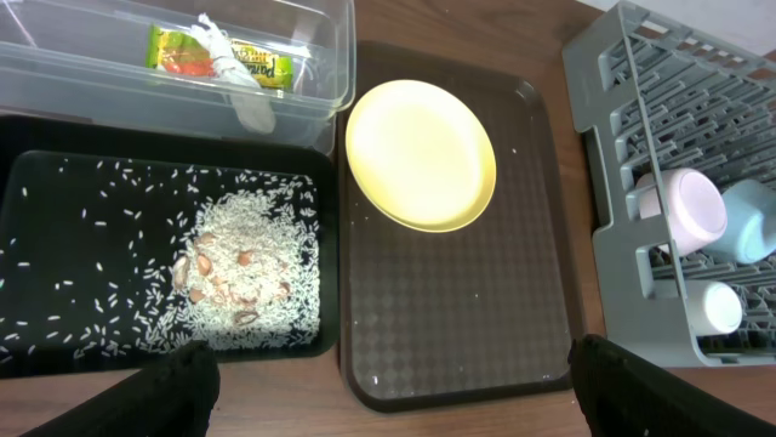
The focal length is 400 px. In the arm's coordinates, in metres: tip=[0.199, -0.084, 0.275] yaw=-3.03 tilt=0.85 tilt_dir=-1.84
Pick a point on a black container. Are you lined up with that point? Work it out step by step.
Black container: pixel (44, 137)
Spot straight below the gripper: (263, 350)
Error right in the image ≈ -0.187 m
Error up in the image ≈ 0.160 m
Image right, in the arm's axes = (cos(yaw), sin(yaw)) = (cos(-3.03), sin(-3.03)) = (-0.994, -0.111)
Image up, in the arm's axes = (-sin(yaw), cos(yaw)) = (0.111, -0.994)
Move = error right × image right + error up × image up = -0.187 × (-0.994, -0.111) + 0.160 × (0.111, -0.994) = (0.204, -0.138) m
Target = tip + move = (0.199, -0.084) + (0.204, -0.138) = (0.403, -0.222) m
Length of the move = √(0.204² + (-0.138)²) = 0.246 m
Lined up (within 0.02 m)? 0.246 ≥ 0.02, so no
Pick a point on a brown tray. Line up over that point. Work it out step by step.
Brown tray: pixel (462, 308)
Spot straight below the gripper: (263, 350)
Error right in the image ≈ 0.201 m
Error up in the image ≈ 0.044 m
Image right, in the arm's axes = (cos(yaw), sin(yaw)) = (cos(-3.03), sin(-3.03)) = (-0.994, -0.111)
Image up, in the arm's axes = (-sin(yaw), cos(yaw)) = (0.111, -0.994)
Move = error right × image right + error up × image up = 0.201 × (-0.994, -0.111) + 0.044 × (0.111, -0.994) = (-0.195, -0.066) m
Target = tip + move = (0.199, -0.084) + (-0.195, -0.066) = (0.004, -0.150) m
Length of the move = √((-0.195)² + (-0.066)²) = 0.206 m
Lined up to begin with (within 0.02 m)? 0.206 ≥ 0.02, so no
